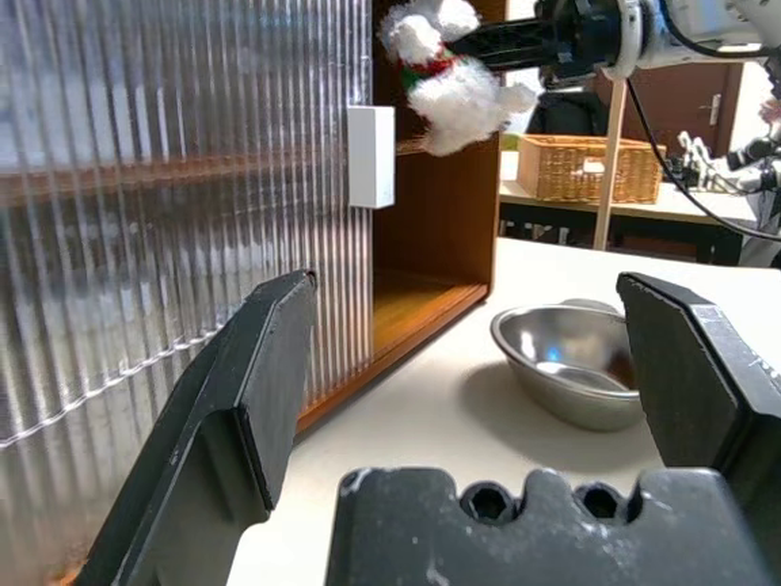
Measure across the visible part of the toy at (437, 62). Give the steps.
Actual span: about 11.2 cm
Edges: (397, 5), (489, 135)
Span in pixels = sqrt((489 - 397)^2 + (135 - 5)^2) = 159 px
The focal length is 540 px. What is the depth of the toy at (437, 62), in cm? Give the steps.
Depth = focal length * actual span / span in pixels = 540 * 11.2 / 159 = 38.0 cm
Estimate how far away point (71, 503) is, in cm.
20.5
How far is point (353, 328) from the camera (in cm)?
35.4
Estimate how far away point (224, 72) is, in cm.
24.1
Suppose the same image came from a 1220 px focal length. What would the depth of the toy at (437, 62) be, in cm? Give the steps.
Depth = focal length * actual span / span in pixels = 1220 * 11.2 / 159 = 85.9 cm
